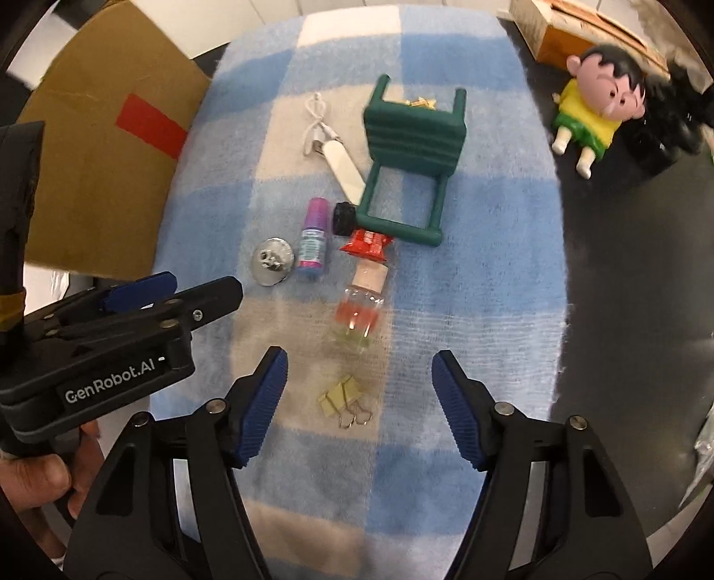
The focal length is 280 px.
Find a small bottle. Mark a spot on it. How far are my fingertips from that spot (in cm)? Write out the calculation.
Where the fingertips would meet: at (360, 358), depth ≈ 12.9 cm
Small bottle: at (311, 252), depth ≈ 18.2 cm
Forward = object depth − fingertip depth = 18.2 − 12.9 = 5.3 cm
Right of the fingertips ≈ -3.2 cm
Down from the fingertips ≈ -5.6 cm
Distance = √(forward² + right² + down²) = √(5.3² + (-3.2)² + (-5.6)²) = 8.3 cm
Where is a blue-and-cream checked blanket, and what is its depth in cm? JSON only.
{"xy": [378, 500], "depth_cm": 16.8}
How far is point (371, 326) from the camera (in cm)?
18.3
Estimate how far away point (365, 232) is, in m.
0.17
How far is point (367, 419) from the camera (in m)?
0.18
